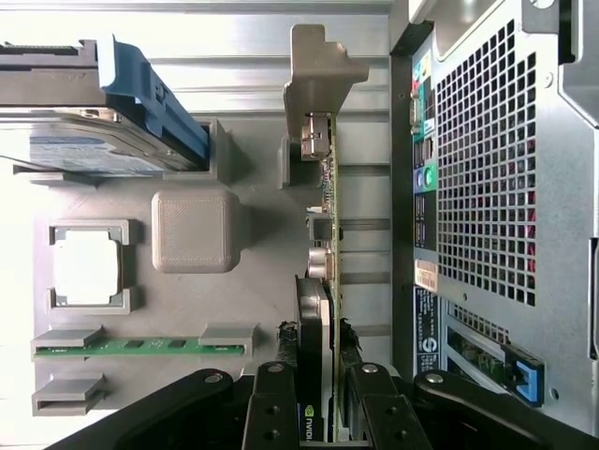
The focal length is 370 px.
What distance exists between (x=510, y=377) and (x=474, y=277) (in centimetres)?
5.0

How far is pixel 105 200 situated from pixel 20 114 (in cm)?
15.2

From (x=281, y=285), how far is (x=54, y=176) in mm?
162

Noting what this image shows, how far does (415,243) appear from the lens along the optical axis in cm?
25.8

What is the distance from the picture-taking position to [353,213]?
0.275 metres

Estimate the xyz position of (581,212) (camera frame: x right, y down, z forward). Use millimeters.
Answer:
(87, -5, 111)

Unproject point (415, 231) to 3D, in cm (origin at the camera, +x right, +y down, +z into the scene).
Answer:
(8.2, 0.1, 25.8)

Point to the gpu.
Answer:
(328, 215)

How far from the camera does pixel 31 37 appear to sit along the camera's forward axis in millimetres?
268

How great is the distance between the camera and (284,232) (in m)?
0.270

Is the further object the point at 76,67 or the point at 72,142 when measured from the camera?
the point at 72,142

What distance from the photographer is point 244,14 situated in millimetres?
270

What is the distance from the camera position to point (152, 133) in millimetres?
144

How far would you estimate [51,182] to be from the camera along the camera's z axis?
0.783ft

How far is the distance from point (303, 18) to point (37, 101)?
0.213 m

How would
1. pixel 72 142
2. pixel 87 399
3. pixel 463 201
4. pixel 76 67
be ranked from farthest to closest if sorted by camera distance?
pixel 87 399 > pixel 463 201 > pixel 72 142 > pixel 76 67

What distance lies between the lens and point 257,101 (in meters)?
0.271

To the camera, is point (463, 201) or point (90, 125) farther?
point (463, 201)
